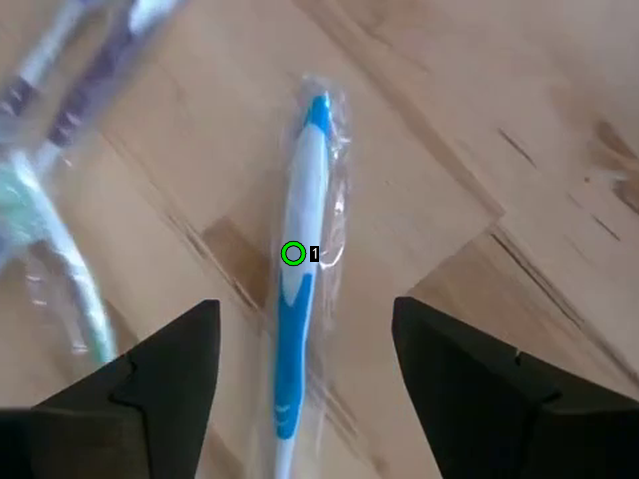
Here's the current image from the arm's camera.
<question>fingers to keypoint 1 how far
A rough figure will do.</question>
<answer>4 cm.</answer>
